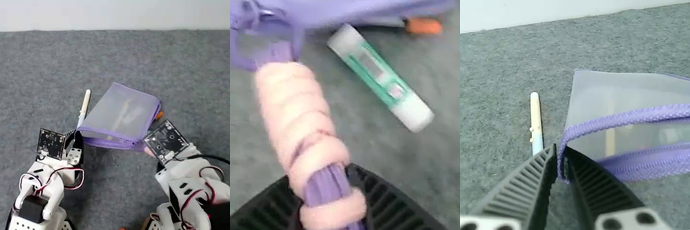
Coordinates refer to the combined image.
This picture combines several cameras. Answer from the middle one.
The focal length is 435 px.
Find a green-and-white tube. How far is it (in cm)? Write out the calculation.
Location: (380, 76)
Opposite edges: (371, 89), (391, 69)
Apparent size = sqrt((391 - 371)**2 + (89 - 69)**2) = 28 px
Physical size ~ 1.8 cm
Distance from the camera = focal length * physical size / apparent size = 435 * 1.8 / 28 = 28.0 cm
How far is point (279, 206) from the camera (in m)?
0.109
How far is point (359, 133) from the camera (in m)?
0.285
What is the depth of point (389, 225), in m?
0.103
